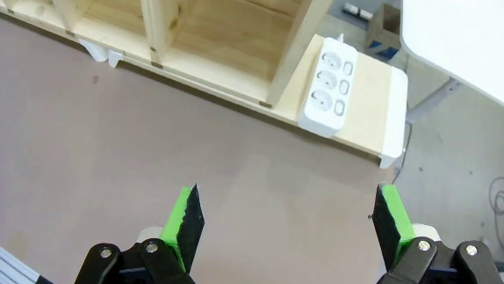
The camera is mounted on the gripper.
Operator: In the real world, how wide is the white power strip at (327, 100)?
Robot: 69 millimetres.
